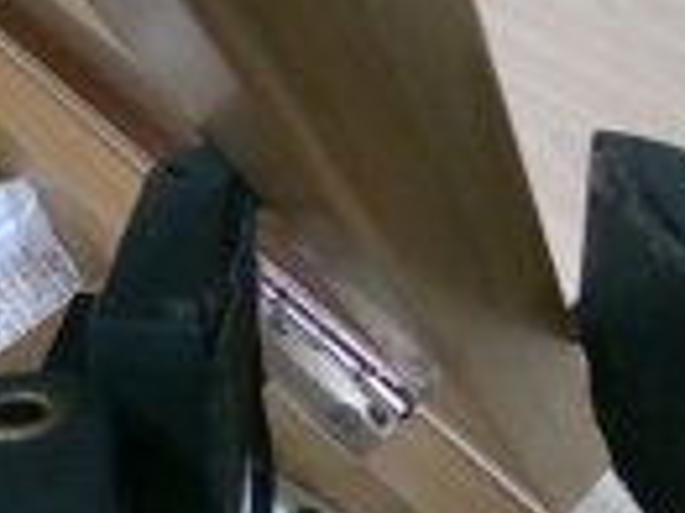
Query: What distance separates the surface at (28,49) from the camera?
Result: 0.221m
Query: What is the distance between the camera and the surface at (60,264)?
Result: 0.220m
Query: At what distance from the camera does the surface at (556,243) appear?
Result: 0.289m
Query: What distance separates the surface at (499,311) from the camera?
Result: 0.095m
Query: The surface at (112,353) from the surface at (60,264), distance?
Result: 0.153m
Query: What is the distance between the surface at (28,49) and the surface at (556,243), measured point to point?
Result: 0.139m
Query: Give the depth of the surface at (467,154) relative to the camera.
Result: 0.078m
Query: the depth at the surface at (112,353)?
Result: 0.073m
